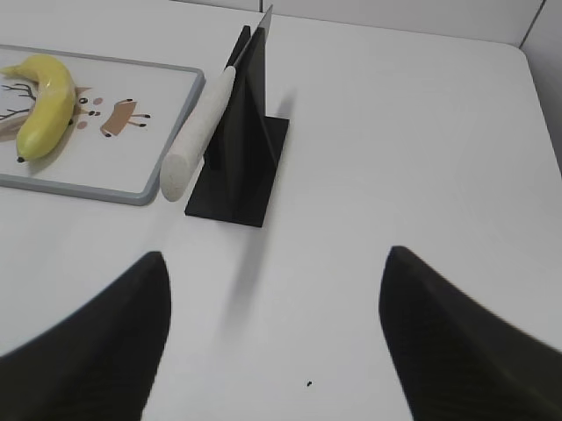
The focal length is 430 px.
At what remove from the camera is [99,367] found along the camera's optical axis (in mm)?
76

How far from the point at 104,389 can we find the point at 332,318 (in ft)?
0.987

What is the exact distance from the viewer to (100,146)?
0.471 metres

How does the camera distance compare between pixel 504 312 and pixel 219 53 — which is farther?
pixel 219 53

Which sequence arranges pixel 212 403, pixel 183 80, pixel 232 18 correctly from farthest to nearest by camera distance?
pixel 232 18, pixel 183 80, pixel 212 403

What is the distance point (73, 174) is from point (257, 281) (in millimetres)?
225

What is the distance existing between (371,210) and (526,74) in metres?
0.333

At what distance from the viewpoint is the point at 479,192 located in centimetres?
45.1

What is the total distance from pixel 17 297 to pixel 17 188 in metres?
0.126

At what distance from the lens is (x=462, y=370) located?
0.256 ft

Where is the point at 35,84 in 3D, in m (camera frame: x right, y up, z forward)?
(-0.301, 0.134, 0.529)

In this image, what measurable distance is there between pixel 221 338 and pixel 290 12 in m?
0.503

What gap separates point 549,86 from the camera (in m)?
0.606

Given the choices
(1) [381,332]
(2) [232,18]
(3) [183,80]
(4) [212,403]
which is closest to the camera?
(4) [212,403]

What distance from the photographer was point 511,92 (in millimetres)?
558

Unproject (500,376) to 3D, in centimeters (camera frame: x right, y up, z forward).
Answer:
(3.4, -2.8, 6.7)

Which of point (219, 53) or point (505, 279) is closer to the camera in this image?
point (505, 279)

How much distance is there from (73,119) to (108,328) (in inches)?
18.80

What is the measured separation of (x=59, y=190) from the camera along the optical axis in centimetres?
43.3

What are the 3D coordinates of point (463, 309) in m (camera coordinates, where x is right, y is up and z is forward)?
(0.036, -0.023, 0.086)

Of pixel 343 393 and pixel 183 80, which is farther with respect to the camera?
pixel 183 80

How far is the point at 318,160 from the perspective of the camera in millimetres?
473

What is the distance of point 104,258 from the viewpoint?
15.40 inches
